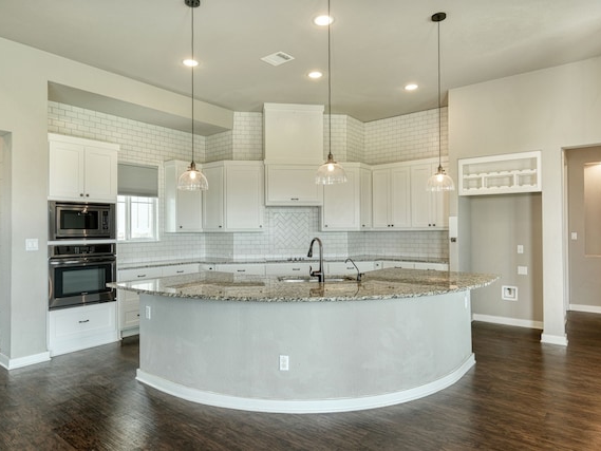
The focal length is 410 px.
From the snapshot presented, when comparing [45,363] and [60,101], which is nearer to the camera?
[45,363]

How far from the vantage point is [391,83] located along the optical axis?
5565 mm

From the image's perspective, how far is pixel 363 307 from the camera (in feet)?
10.8

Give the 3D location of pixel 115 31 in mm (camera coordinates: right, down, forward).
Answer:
(-1855, -1949, 4026)

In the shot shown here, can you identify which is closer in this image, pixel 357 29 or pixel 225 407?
pixel 225 407

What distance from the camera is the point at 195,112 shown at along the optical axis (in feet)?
19.9

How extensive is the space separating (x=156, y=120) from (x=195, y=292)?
3.90 m

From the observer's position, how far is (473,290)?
606 cm

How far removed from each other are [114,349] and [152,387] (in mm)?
1534

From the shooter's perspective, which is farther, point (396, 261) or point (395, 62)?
point (396, 261)

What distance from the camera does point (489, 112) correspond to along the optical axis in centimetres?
552

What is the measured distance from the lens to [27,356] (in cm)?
433

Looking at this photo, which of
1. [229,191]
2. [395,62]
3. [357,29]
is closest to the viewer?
[357,29]

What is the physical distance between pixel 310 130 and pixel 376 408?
14.6 feet

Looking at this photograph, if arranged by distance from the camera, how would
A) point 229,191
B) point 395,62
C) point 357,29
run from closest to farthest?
point 357,29
point 395,62
point 229,191

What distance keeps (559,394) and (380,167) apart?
13.8ft

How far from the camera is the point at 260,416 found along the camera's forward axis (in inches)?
122

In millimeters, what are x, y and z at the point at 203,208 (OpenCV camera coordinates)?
(-1593, -277, 6602)

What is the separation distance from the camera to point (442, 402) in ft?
11.0

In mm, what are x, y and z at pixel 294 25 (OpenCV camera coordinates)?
(-64, -1964, 3986)

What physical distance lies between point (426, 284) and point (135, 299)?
3917 mm

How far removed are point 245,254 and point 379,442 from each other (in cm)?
423

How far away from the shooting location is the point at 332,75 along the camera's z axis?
5.25 meters
